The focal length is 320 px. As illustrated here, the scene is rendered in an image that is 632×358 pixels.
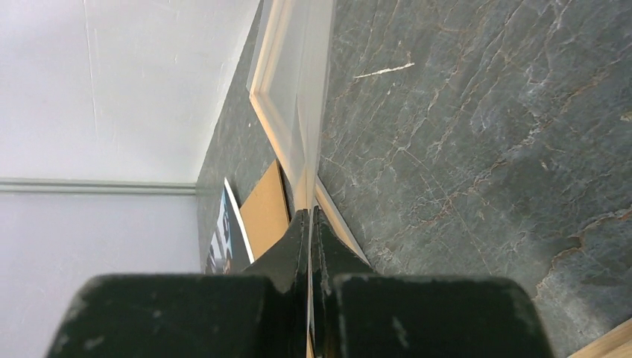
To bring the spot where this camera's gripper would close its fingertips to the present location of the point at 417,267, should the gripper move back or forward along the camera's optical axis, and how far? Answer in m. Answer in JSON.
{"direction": "forward", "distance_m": 0.058}

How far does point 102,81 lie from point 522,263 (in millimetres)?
698

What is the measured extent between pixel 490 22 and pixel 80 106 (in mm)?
726

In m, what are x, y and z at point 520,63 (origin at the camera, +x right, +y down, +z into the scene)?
(0.101, -0.057, 0.156)

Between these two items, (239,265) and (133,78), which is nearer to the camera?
(239,265)

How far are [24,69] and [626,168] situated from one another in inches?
30.16

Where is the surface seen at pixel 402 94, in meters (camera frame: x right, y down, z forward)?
(0.062, -0.060, 0.225)

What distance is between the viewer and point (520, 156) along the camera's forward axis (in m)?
0.155

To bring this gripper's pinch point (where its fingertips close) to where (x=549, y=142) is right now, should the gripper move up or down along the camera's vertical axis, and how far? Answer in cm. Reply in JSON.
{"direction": "up", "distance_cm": 3.4}

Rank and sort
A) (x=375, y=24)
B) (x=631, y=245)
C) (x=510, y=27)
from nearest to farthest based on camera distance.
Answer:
(x=631, y=245)
(x=510, y=27)
(x=375, y=24)

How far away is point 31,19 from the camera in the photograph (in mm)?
479

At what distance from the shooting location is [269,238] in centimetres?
41.1

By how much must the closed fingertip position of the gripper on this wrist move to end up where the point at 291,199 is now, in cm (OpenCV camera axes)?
(-2.5, 0.6, 22.2)

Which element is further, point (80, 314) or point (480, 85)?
point (480, 85)

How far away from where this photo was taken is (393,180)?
229 mm

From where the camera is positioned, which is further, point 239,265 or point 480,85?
point 239,265

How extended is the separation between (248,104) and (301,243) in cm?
45.6

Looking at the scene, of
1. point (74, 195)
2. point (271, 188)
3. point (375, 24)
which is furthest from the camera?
point (74, 195)

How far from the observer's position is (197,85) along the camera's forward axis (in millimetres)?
645

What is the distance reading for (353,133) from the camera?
10.72 inches

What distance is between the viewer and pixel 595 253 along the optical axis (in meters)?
0.129

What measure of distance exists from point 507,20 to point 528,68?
29 millimetres

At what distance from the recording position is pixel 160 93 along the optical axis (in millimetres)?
645

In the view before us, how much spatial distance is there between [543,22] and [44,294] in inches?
37.49

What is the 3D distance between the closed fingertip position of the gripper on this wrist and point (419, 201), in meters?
0.092

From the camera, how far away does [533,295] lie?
0.148m

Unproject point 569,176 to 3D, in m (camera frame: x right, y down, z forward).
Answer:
(0.110, -0.002, 0.137)
